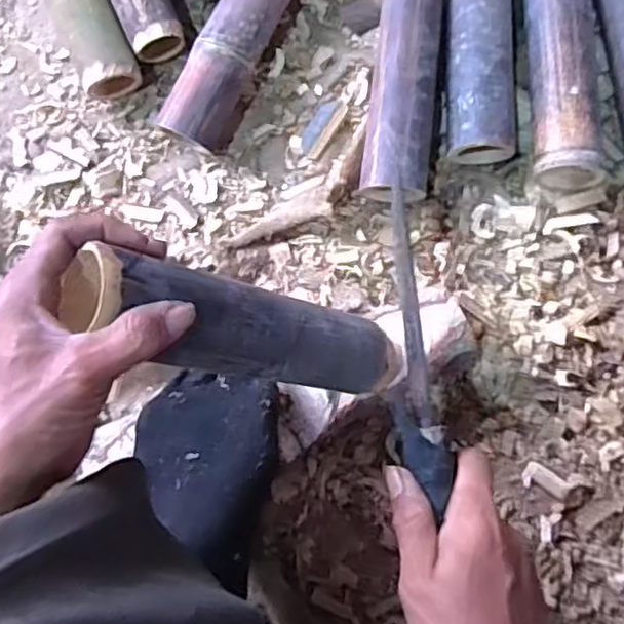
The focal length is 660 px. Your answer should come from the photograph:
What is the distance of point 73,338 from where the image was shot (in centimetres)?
33.9

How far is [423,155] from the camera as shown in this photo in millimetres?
568

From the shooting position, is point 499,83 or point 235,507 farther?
point 499,83

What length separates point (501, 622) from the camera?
387mm

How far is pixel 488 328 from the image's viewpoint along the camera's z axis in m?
0.620

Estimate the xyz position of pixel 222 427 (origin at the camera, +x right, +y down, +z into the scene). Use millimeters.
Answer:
(-69, 82, 513)

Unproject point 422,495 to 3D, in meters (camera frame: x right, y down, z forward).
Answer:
(0.066, 0.108, 0.437)

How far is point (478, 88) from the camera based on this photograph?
0.576 m

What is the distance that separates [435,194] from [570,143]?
12.4cm

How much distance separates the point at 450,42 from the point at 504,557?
435mm

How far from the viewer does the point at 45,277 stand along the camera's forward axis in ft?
1.163

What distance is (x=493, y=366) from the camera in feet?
2.034

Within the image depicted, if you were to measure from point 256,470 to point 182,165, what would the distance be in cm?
29.1

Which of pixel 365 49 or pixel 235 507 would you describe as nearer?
pixel 235 507

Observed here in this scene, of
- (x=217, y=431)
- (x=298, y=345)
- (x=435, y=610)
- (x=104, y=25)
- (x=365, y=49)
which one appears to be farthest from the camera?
(x=365, y=49)

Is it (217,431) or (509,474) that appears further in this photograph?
(509,474)

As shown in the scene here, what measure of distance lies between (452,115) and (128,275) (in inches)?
14.49

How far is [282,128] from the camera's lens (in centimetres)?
63.0

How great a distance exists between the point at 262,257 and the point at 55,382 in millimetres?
301

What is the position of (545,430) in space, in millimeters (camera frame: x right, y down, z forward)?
(201, 96, 616)

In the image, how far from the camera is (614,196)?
617mm

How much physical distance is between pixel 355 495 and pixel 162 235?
0.934 ft

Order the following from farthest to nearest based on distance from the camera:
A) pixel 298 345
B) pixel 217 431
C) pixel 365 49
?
pixel 365 49, pixel 217 431, pixel 298 345
